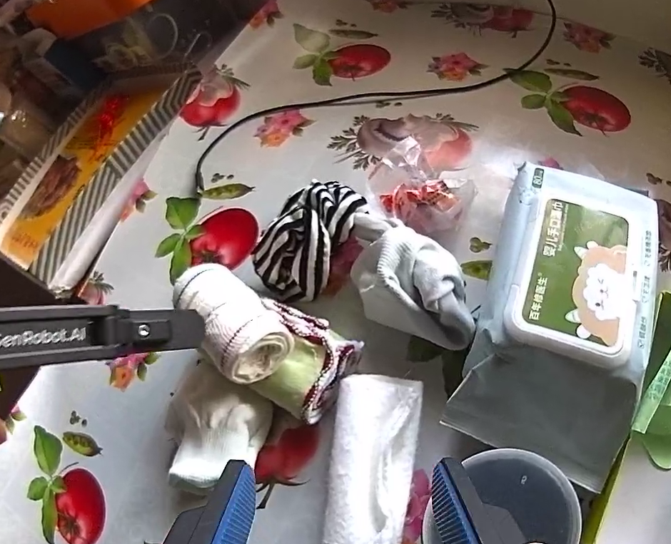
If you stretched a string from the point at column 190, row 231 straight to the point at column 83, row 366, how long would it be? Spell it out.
Sixteen centimetres.
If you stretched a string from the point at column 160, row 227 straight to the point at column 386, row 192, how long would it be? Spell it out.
Twenty-two centimetres.
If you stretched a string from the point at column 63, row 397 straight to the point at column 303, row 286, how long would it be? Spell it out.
Twenty-five centimetres.
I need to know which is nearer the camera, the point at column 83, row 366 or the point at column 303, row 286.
The point at column 303, row 286.
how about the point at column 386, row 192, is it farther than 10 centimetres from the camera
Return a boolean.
True
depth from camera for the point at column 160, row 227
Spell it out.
Forty centimetres.
